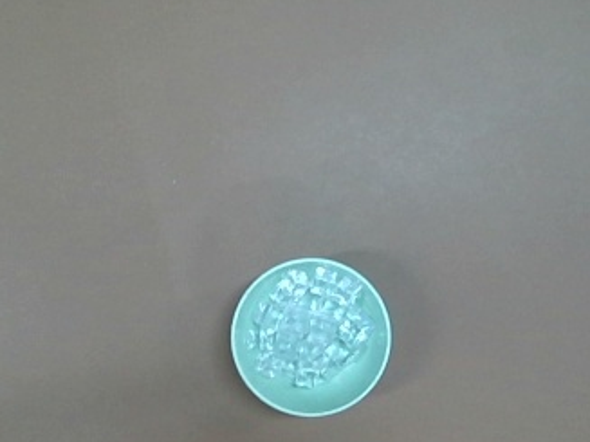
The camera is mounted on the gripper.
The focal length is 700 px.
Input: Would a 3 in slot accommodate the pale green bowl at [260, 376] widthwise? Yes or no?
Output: no
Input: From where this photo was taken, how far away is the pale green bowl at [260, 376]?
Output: 24.1 in
